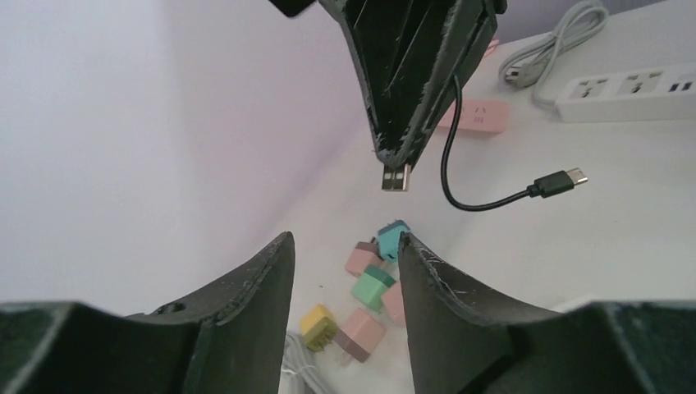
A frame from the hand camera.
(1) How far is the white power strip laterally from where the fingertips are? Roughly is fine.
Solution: About 31 cm right.
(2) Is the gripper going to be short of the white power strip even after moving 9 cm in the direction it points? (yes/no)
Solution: yes
